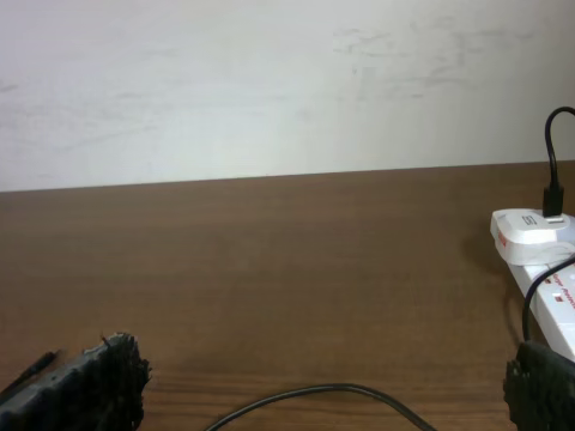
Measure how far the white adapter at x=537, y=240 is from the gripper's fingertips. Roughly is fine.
approximately 34cm
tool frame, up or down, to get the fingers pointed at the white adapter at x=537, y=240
down
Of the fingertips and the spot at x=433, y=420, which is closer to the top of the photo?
the fingertips
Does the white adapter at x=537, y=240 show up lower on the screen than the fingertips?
no
